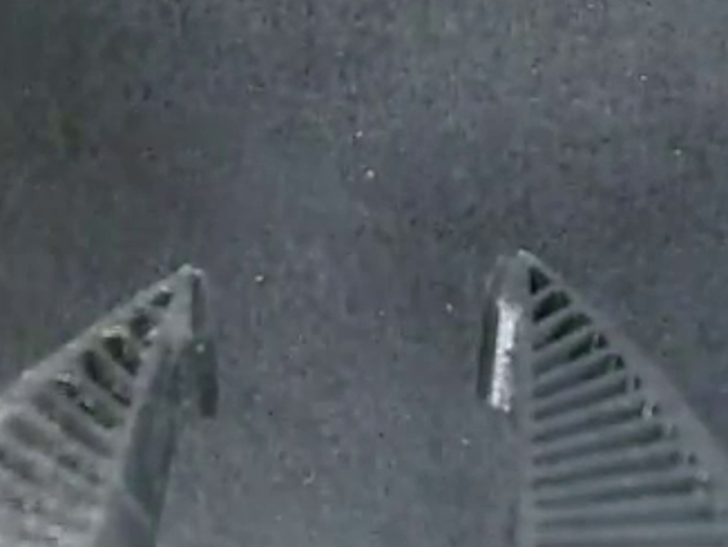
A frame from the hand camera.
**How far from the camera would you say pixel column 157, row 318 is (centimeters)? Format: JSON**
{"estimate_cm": 12.1}

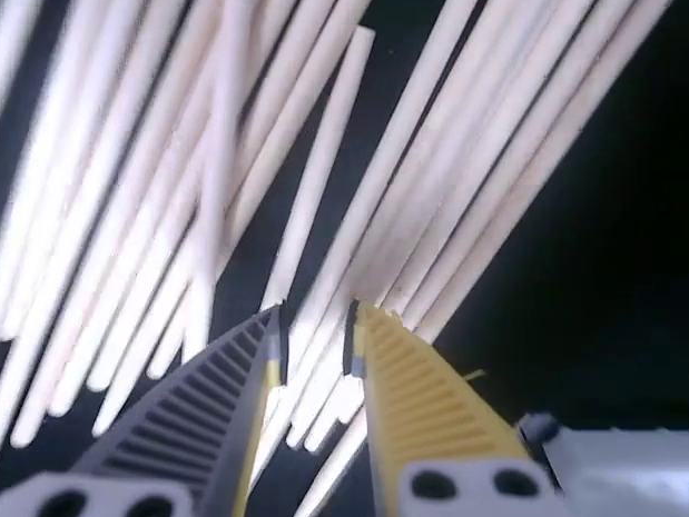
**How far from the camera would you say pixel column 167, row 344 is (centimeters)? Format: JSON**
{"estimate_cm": 14.9}

